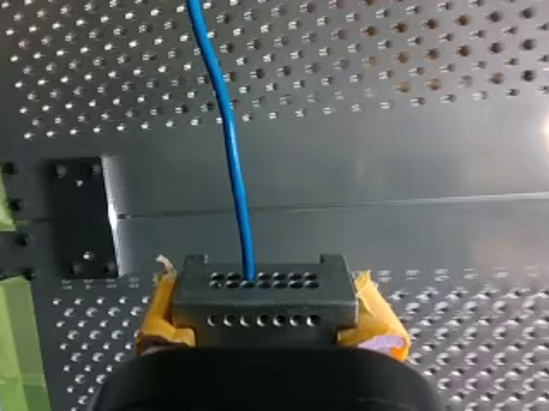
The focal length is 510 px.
Q1. please estimate depth for the black plate @ 81,220
Measure in cm. No need to be exact.
A1. approximately 41 centimetres

Q2. Between the black plate @ 81,220 and the point at 160,190, what's the distance, in cm? No need to be exact.
A2. approximately 7 centimetres

Q3. What's the z-distance of the point at 311,228 from the camera, in cm? No need to be exact.
A3. approximately 39 centimetres

Q4. At what distance from the camera does the point at 539,178 appear, in cm? No need to be exact.
A4. approximately 36 centimetres

Q5. What depth does the camera see the point at 129,166 at, in cm? No need to be exact.
A5. approximately 40 centimetres

Q6. From the camera, how far is the point at 335,178, in cm? No need to be exact.
A6. approximately 38 centimetres

Q7. If I'm looking through this camera, how far away is the point at 30,132, in cm? No need to be exact.
A7. approximately 41 centimetres

Q8. Estimate the real-world distance between the point at 30,132 and the point at 129,166. Measure in cm. No need to be exact.
A8. approximately 9 centimetres

